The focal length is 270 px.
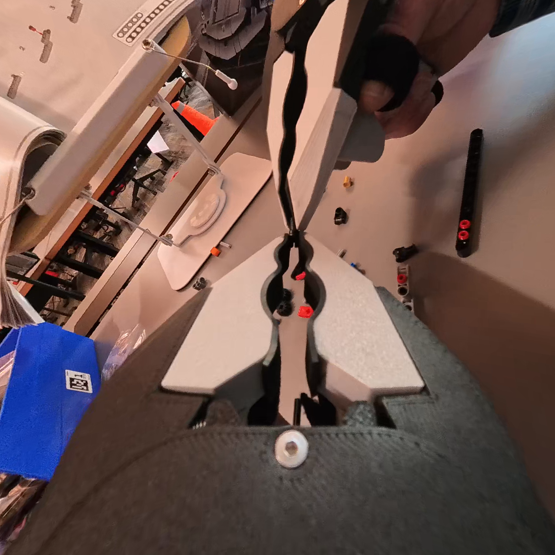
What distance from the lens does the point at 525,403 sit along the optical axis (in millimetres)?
119

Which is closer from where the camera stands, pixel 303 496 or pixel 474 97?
pixel 303 496

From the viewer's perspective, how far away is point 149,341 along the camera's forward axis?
0.08m

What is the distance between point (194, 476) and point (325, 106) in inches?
5.15

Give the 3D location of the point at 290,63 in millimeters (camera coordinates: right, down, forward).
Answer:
(8, -117, 138)

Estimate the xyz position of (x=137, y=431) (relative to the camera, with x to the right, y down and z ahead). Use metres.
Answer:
(-0.029, 0.032, 0.059)

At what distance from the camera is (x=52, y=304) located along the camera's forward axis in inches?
154.52

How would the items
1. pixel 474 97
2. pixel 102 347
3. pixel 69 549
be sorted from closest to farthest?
pixel 69 549, pixel 474 97, pixel 102 347

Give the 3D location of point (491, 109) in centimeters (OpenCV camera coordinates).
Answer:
(16.6, -13.1, 18.9)

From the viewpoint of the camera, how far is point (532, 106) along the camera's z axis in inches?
6.68

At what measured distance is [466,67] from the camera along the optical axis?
22.1 centimetres

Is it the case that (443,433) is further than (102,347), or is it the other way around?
(102,347)

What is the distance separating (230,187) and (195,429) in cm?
39.8

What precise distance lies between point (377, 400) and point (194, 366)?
45 mm

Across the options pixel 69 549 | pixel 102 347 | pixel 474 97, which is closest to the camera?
pixel 69 549

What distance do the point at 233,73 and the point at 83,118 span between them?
0.39 meters

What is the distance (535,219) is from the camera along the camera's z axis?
143mm

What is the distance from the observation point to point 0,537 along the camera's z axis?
0.27 meters

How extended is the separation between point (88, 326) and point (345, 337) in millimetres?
601

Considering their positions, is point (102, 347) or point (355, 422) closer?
point (355, 422)

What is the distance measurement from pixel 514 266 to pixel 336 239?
126mm

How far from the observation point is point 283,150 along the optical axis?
0.458 ft

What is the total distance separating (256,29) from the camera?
1.621ft
